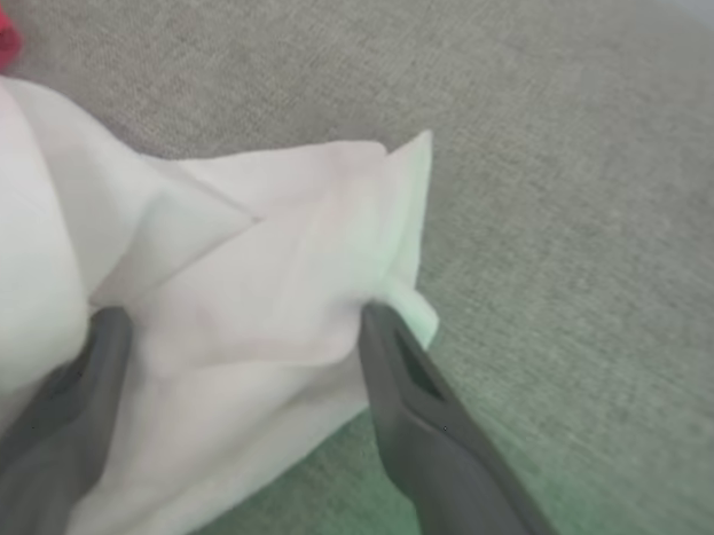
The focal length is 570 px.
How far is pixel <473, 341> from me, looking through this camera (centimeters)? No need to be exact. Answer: 12 cm or so.
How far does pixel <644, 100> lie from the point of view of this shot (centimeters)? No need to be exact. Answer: The camera is 16 cm from pixel <644, 100>.
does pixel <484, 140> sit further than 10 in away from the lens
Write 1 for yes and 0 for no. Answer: 0
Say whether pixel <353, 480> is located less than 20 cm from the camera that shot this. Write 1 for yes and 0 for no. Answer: 1
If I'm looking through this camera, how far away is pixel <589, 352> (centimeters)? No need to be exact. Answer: Maybe 13 cm.
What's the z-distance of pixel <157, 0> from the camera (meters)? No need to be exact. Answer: Roughly 0.13 m.
